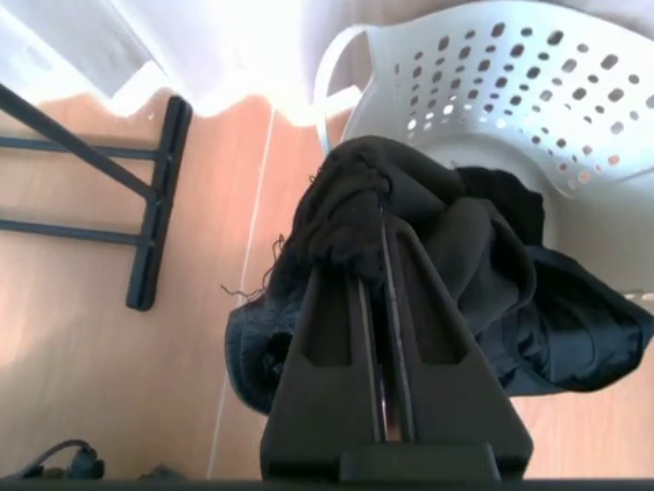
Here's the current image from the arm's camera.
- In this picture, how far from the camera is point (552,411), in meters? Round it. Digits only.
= 0.71
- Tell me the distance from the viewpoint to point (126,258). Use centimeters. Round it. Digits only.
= 82
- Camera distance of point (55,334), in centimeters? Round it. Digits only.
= 80
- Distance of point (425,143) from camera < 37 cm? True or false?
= False.
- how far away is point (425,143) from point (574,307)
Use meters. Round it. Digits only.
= 0.41
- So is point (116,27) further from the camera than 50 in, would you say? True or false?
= False.
